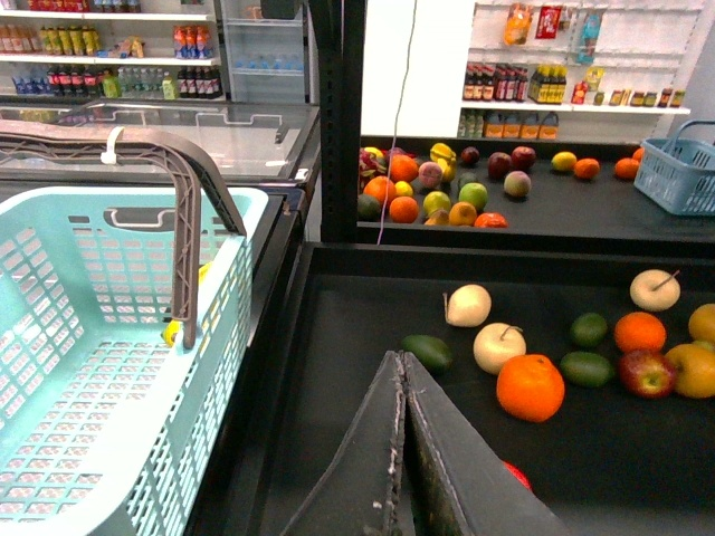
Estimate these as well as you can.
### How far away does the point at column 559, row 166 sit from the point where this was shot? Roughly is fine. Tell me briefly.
The point at column 559, row 166 sits about 1599 mm away.

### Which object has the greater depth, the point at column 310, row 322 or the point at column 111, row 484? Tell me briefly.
The point at column 310, row 322, I'd say.

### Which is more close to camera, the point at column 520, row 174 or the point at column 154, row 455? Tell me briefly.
The point at column 154, row 455, I think.

